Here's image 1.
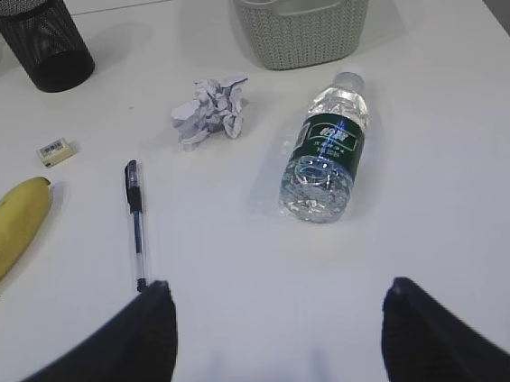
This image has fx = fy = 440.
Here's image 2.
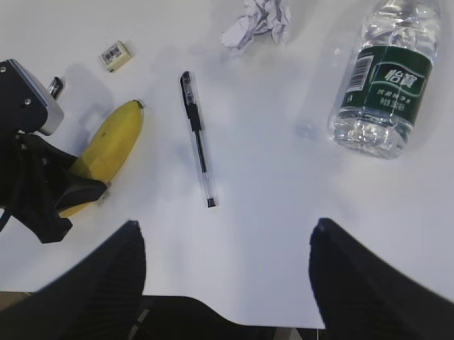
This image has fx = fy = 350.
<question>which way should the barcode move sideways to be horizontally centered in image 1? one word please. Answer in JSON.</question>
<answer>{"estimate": "right"}</answer>
